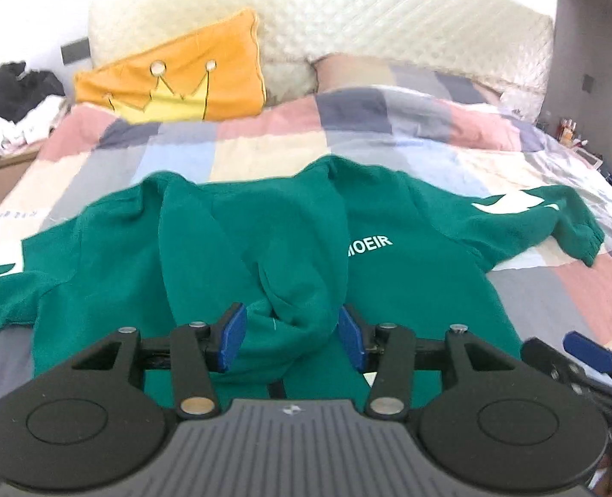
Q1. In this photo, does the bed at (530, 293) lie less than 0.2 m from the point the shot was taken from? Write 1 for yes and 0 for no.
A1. 0

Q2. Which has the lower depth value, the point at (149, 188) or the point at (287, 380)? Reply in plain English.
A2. the point at (287, 380)

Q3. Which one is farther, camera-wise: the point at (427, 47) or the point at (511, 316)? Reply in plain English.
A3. Probably the point at (427, 47).

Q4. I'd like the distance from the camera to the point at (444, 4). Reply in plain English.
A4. 0.756 m, roughly.

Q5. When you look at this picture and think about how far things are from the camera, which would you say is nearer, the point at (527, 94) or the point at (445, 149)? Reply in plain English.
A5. The point at (445, 149) is closer to the camera.

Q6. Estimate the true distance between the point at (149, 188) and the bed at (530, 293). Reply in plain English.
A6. Roughly 0.582 m in a straight line.

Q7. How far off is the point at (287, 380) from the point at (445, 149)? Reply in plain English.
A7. roughly 0.648 m

